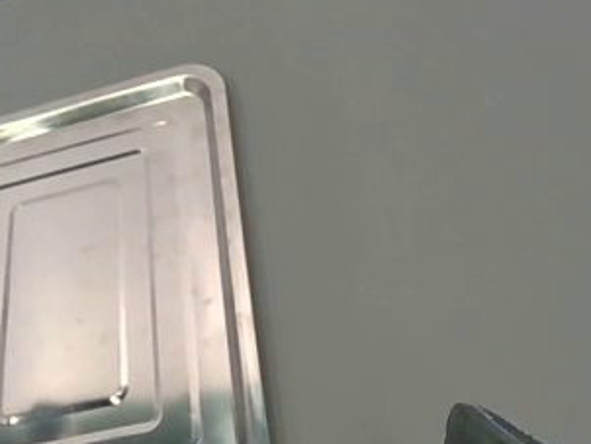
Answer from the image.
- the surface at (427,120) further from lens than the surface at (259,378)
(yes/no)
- yes
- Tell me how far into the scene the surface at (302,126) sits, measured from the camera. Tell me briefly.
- Approximately 544 mm.
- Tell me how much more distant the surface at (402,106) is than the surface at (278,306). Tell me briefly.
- Approximately 72 mm.
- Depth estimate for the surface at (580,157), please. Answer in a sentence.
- It's roughly 484 mm from the lens.
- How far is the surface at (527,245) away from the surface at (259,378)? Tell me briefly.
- 173 mm or so.
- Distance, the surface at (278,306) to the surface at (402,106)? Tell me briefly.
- About 167 mm.
